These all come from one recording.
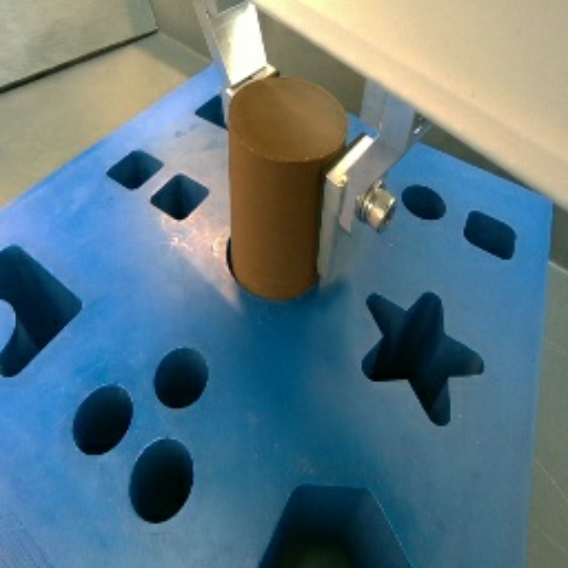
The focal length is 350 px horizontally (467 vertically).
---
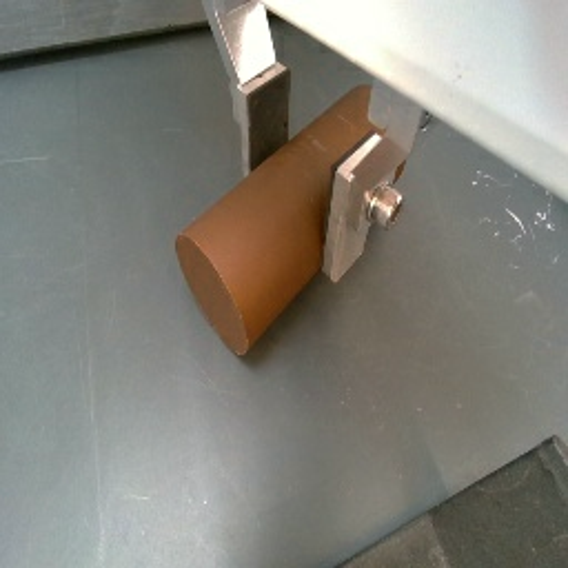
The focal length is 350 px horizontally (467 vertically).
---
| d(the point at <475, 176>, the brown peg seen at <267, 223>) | 0.137 meters |
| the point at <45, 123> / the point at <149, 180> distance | 0.074 meters |
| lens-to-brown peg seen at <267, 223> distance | 0.124 meters |
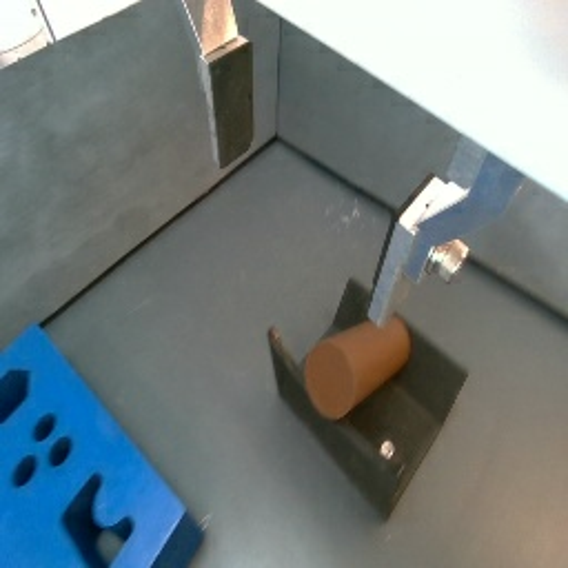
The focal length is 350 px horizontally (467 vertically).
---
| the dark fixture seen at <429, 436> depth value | 0.283 meters |
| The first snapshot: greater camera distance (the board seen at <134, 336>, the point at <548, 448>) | The point at <548, 448> |
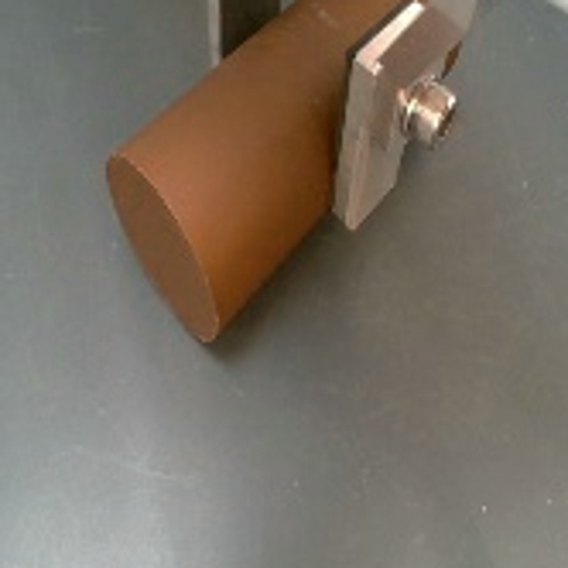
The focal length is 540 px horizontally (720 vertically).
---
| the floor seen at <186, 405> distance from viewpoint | 0.133 meters |
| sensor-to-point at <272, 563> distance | 0.120 meters |
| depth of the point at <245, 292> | 0.127 meters |
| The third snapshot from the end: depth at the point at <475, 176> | 0.192 meters |
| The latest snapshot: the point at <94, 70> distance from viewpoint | 0.176 meters |
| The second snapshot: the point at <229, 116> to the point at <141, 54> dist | 0.079 meters |
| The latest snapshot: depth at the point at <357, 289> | 0.150 meters |
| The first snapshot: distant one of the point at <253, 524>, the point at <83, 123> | The point at <83, 123> |
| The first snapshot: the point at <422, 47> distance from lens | 0.070 meters |
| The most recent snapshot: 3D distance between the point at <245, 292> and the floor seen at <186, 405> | 0.026 meters |
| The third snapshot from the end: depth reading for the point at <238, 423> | 0.128 meters |
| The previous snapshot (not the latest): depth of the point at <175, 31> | 0.482 meters |
